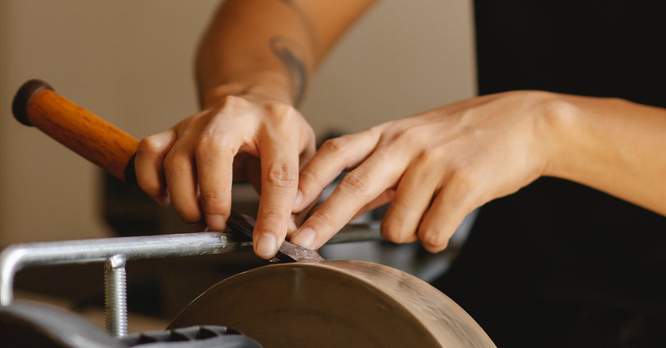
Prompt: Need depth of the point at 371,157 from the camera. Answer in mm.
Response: 551 mm

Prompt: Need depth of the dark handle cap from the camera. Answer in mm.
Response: 586 mm

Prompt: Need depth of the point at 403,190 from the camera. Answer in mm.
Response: 553 mm

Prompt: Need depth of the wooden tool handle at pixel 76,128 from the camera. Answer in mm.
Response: 567 mm

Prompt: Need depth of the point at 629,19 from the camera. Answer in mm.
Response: 780 mm

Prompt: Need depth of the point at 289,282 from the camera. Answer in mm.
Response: 441 mm

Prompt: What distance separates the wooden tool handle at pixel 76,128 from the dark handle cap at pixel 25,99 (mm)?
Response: 48 mm

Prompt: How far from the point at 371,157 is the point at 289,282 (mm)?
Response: 135 mm

